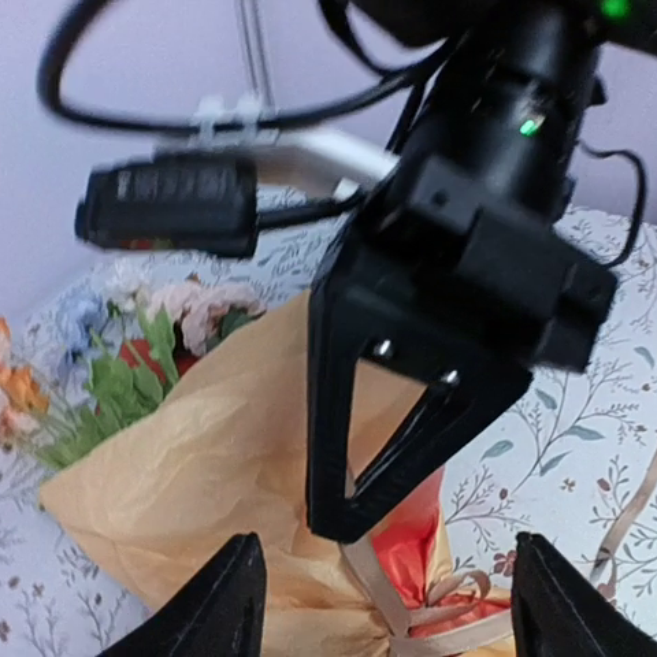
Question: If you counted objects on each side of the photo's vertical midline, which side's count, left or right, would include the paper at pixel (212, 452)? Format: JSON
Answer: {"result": "left"}

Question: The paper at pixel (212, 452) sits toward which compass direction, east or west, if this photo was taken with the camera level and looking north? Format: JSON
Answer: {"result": "west"}

